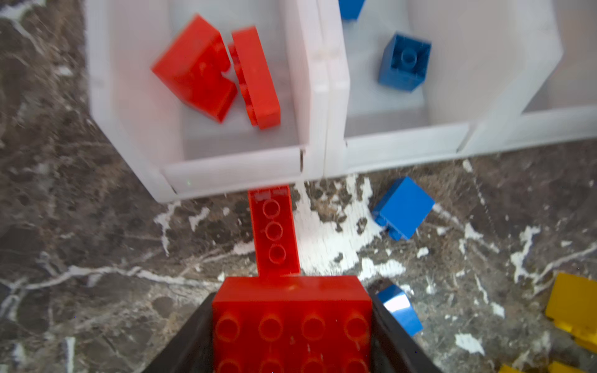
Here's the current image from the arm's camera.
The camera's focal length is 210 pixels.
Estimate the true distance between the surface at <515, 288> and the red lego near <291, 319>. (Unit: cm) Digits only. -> 23.0
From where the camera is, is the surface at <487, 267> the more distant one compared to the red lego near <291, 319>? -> yes
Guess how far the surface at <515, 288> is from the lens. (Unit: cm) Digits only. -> 18.7
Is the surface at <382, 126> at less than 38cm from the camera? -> yes
